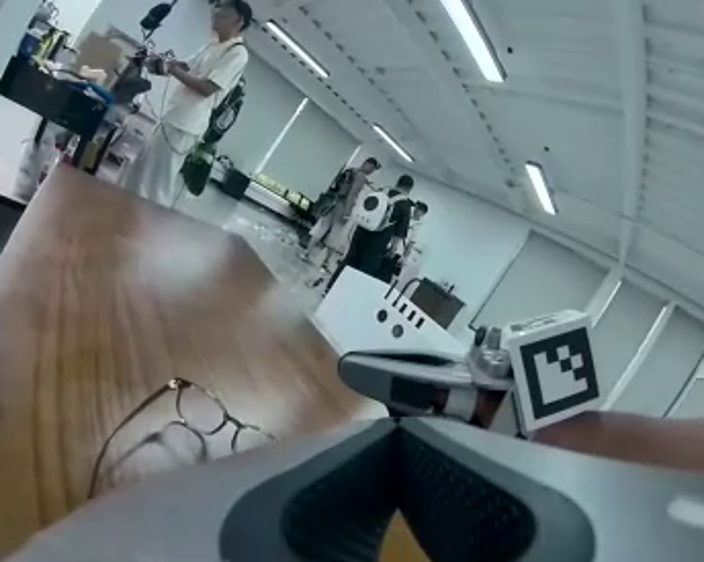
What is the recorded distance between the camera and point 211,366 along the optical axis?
0.412m

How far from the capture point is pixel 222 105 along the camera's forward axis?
1717 millimetres

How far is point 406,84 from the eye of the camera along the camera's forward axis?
361.3 centimetres

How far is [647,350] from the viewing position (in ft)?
9.923

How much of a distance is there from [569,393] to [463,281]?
451.1cm

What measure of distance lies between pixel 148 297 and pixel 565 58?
2854mm

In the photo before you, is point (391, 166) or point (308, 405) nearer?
point (308, 405)

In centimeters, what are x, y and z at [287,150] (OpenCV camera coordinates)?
(-107.2, -210.0, 472.6)

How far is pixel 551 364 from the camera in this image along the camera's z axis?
177 millimetres

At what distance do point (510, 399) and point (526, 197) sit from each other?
184.43 inches

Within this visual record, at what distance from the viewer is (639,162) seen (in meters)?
1.863

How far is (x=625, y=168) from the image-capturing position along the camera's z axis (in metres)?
2.002

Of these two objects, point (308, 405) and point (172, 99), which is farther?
point (172, 99)

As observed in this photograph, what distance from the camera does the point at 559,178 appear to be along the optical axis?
10.871 ft

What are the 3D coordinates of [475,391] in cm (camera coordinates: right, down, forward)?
(8.4, 7.8, 19.9)

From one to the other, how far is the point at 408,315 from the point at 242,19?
2.328m

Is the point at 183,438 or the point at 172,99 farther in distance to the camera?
the point at 172,99

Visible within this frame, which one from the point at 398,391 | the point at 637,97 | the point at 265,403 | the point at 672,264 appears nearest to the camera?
the point at 398,391

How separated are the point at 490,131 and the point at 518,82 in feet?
3.698

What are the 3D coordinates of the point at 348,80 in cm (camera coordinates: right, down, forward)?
(-10.4, -305.4, 418.0)

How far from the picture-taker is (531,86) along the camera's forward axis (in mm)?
2245

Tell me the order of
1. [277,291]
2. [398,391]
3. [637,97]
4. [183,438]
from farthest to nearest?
[637,97], [277,291], [183,438], [398,391]

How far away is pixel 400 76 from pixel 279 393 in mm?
4263
